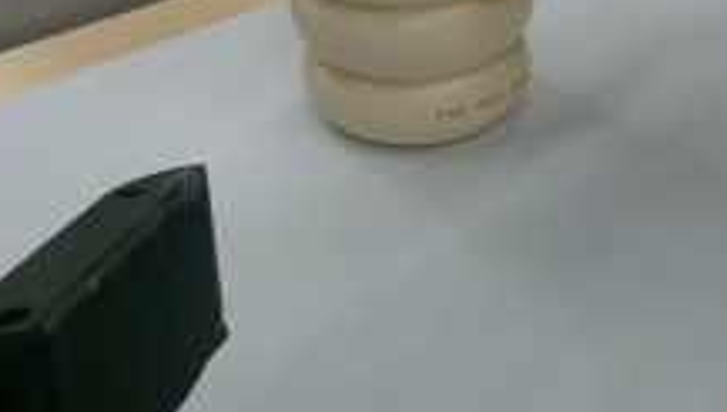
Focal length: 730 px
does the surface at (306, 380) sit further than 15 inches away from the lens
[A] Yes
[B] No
[B] No
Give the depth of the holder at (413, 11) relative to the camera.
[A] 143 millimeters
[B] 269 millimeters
[B] 269 millimeters
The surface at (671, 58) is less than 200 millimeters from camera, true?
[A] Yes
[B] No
[B] No
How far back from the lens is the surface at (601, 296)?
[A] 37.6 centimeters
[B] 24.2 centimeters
[B] 24.2 centimeters
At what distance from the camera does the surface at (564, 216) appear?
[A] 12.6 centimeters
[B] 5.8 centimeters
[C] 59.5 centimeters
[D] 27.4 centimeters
[D] 27.4 centimeters
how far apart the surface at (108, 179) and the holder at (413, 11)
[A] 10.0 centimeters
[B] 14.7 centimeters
[B] 14.7 centimeters
